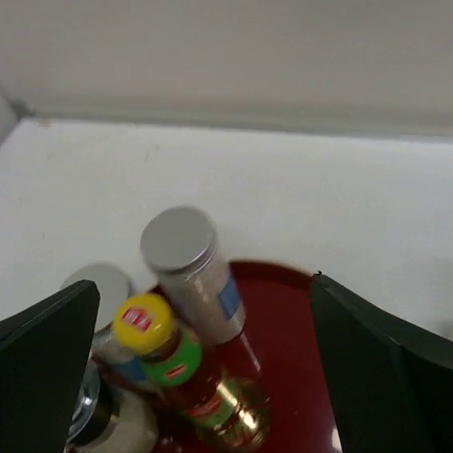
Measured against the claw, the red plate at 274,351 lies right.
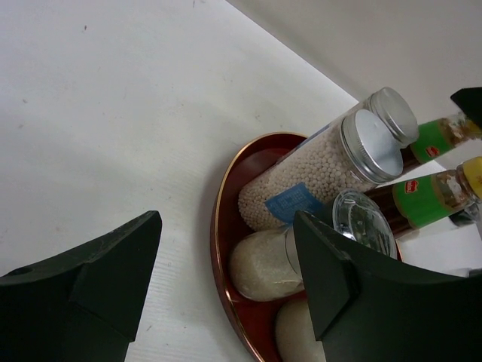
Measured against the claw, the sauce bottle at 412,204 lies right.
